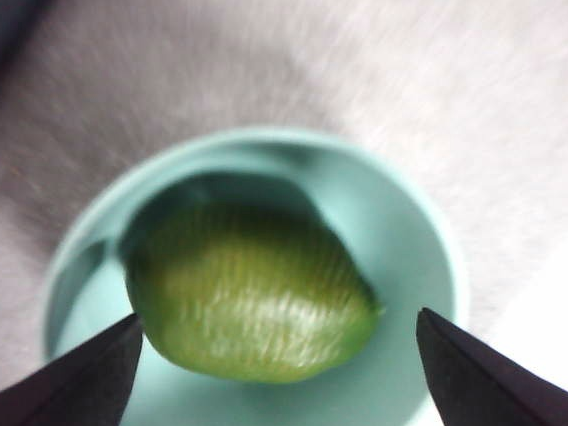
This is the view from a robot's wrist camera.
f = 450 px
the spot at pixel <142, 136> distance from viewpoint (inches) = 6
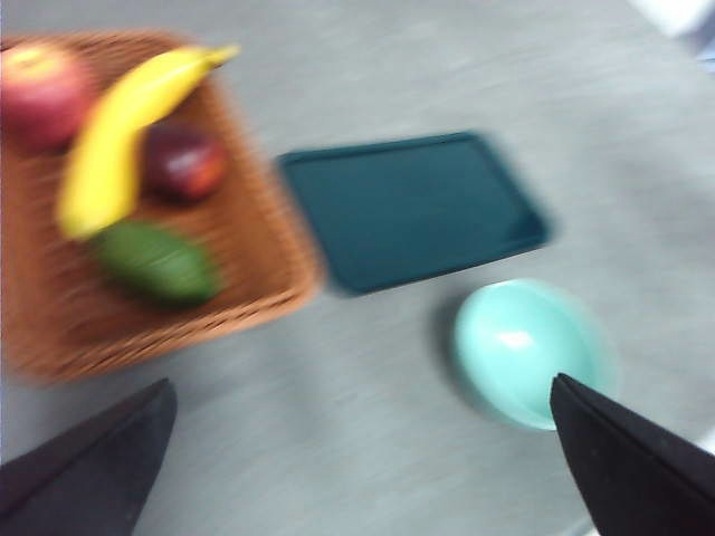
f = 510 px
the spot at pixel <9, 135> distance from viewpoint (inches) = 15
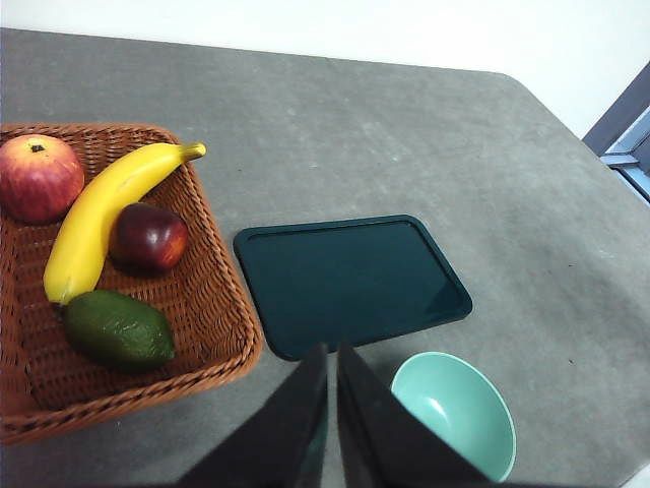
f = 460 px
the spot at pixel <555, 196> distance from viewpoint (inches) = 33
